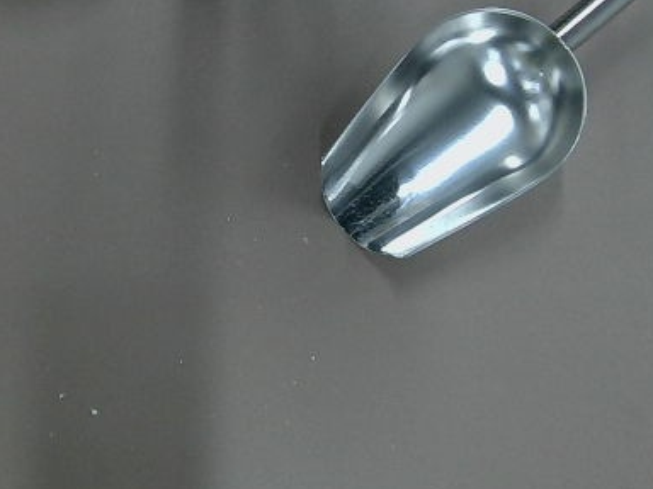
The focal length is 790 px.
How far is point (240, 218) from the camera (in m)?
0.433
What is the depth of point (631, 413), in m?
0.417
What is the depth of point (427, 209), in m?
0.417
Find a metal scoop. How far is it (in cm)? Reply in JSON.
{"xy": [476, 116], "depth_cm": 42.0}
